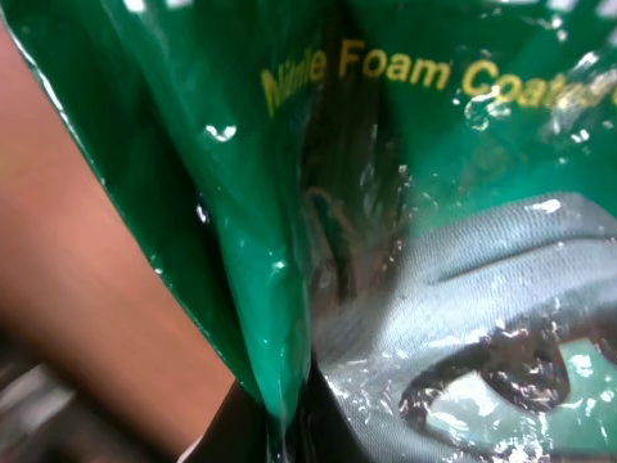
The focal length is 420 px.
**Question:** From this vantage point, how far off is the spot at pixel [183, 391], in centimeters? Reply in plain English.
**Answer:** The distance between the lens and the spot at pixel [183, 391] is 19.5 cm.

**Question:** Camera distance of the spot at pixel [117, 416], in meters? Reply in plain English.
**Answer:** The spot at pixel [117, 416] sits 0.264 m from the camera.

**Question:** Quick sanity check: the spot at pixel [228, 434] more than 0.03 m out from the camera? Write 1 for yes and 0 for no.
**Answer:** 1

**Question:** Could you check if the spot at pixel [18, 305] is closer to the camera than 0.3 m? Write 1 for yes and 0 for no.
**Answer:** 1

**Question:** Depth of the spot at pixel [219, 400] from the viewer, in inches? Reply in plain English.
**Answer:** Looking through the camera, the spot at pixel [219, 400] is about 7.2 in away.

